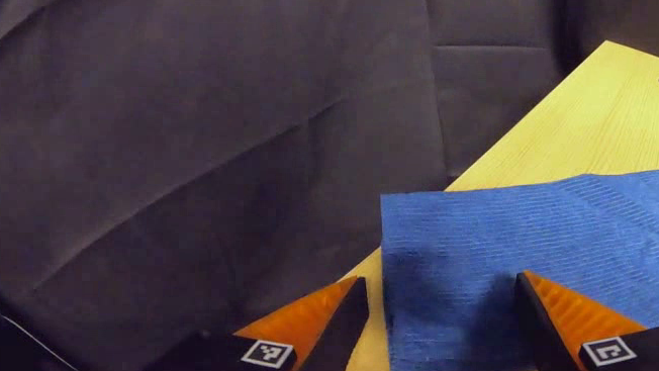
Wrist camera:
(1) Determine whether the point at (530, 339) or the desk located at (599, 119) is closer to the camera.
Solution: The point at (530, 339)
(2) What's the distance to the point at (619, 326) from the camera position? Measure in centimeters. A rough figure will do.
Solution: Approx. 6 centimeters
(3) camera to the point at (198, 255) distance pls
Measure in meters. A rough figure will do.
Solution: Approx. 0.53 meters
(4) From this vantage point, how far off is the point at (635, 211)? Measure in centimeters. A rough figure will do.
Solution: Approx. 13 centimeters
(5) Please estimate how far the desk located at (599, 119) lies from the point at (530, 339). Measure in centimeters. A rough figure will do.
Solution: Approx. 25 centimeters
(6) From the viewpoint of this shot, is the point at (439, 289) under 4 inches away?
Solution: No
